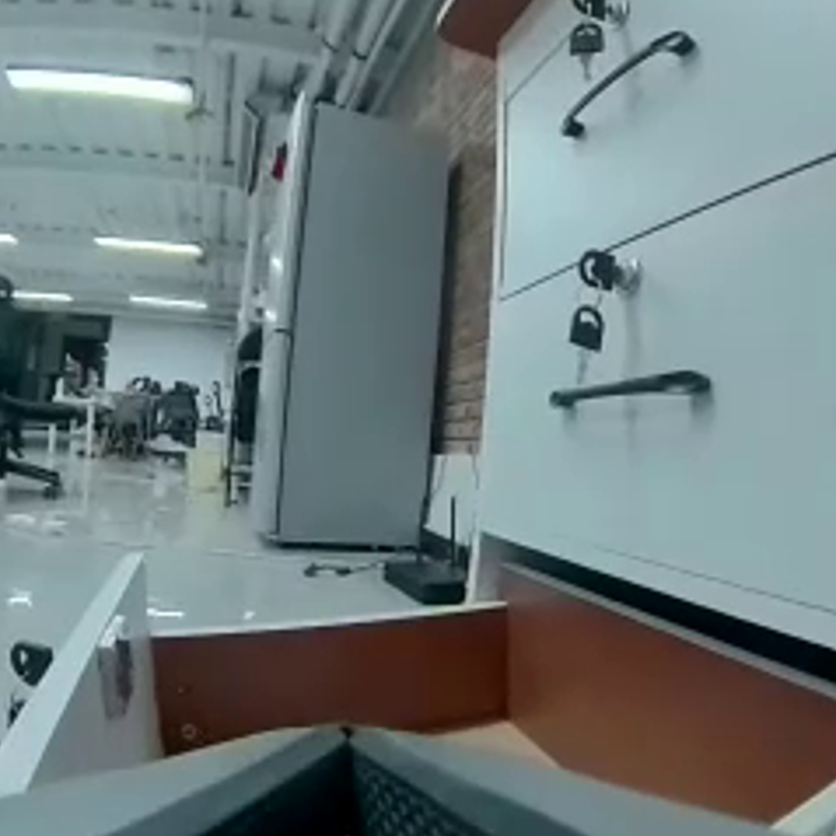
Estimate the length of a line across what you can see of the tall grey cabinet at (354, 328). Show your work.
Real size: about 58.3 cm
Opposite edges: (264, 321), (439, 335)
Size in pixels = sqrt((439 - 264)^2 + (335 - 321)^2) = 176 px
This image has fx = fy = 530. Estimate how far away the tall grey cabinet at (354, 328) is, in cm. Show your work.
Depth = focal length * real size / size in pixels = 530 * 58.3 / 176 = 175.6 cm
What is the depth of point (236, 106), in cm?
344.1
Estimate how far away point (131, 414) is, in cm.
458.2
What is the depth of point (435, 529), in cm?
170.7
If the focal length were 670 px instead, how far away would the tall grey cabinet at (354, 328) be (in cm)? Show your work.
Depth = focal length * real size / size in pixels = 670 * 58.3 / 176 = 221.9 cm
